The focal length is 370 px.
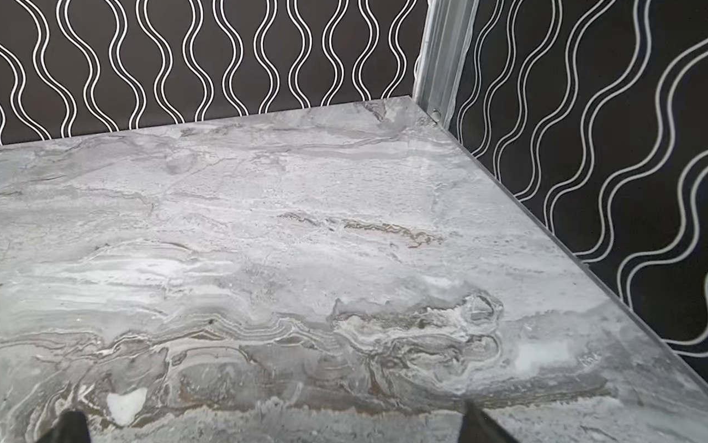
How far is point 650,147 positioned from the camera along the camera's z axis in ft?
0.98

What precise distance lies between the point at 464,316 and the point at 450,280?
0.03 metres

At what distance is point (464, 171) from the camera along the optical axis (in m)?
0.37

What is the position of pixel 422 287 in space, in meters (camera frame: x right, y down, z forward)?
(0.042, 0.041, 0.261)

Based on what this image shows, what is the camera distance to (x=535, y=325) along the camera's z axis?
0.25m

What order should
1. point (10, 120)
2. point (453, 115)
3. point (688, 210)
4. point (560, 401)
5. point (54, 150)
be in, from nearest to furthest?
point (560, 401)
point (688, 210)
point (54, 150)
point (10, 120)
point (453, 115)

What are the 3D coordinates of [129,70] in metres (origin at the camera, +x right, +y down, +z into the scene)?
(-0.261, -0.165, 0.386)

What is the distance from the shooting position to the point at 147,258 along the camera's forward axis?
25.0cm

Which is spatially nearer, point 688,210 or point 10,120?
point 688,210

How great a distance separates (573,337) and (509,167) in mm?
228

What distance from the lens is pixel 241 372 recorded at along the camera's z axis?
0.20 m

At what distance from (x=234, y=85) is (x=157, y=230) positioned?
9.22 inches

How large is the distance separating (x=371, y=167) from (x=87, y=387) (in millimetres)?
277

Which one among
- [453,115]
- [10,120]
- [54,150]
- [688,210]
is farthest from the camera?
[453,115]

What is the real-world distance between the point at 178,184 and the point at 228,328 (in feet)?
0.53

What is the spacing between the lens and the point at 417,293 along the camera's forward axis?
0.26 metres

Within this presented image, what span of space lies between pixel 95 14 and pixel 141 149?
5.75 inches

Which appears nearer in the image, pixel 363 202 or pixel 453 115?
pixel 363 202

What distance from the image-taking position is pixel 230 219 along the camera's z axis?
0.950 feet

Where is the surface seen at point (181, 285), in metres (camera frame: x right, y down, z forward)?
(-0.120, 0.042, 0.237)

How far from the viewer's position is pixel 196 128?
39.4 cm

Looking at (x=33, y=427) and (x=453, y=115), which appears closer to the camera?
(x=33, y=427)

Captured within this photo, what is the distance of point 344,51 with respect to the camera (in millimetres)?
463
